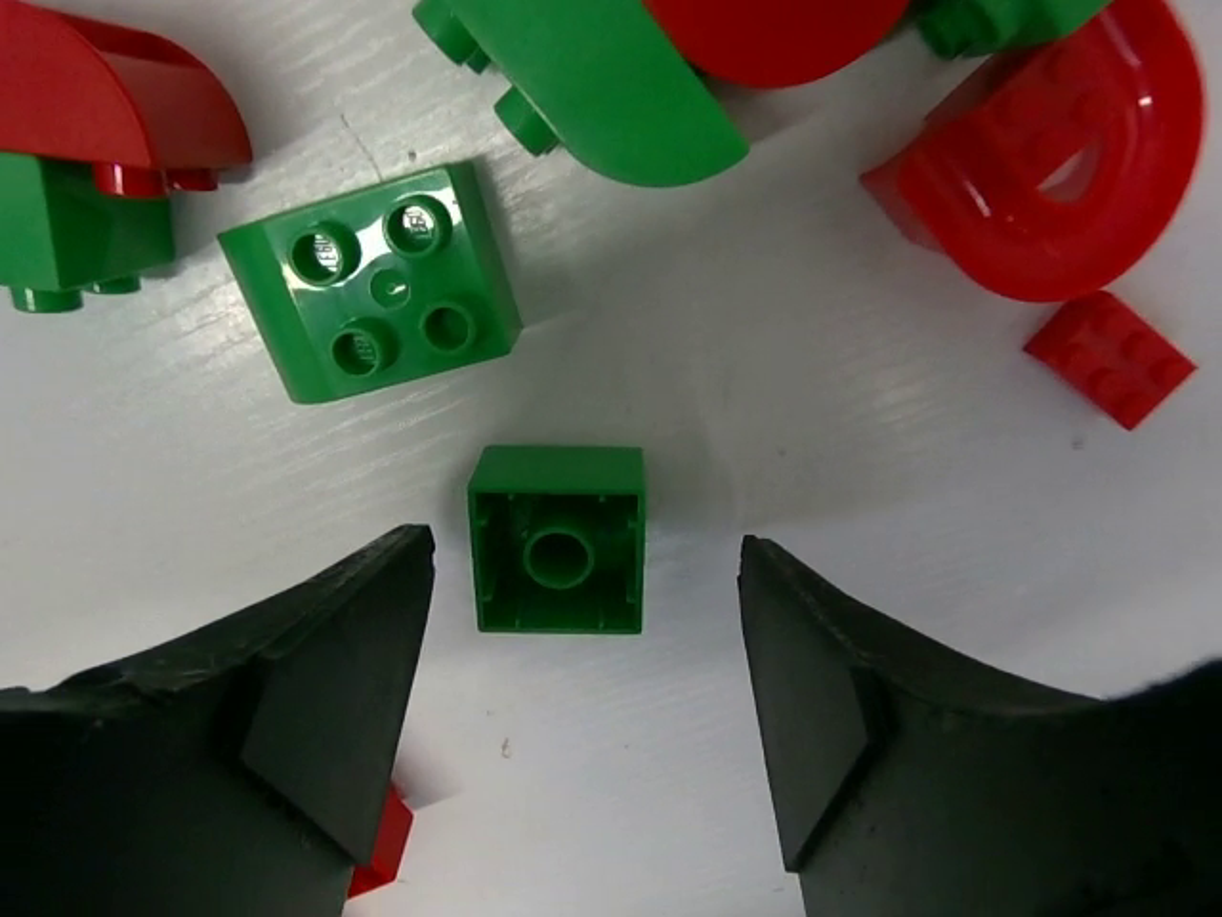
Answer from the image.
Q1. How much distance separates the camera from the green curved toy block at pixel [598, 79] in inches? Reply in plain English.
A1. Around 3.9 in.

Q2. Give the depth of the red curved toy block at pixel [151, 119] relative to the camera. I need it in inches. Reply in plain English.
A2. I'd say 4.1 in.

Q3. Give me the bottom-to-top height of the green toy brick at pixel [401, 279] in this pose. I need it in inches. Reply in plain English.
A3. It's 0.9 in tall.

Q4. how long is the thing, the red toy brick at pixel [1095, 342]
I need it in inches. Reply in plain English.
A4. It's 1.0 in long.

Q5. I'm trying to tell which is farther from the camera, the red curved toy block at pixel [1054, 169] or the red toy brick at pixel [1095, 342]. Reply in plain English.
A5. The red toy brick lies farther out.

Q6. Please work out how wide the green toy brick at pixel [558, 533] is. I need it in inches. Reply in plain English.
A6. I'd put it at 1.2 in.

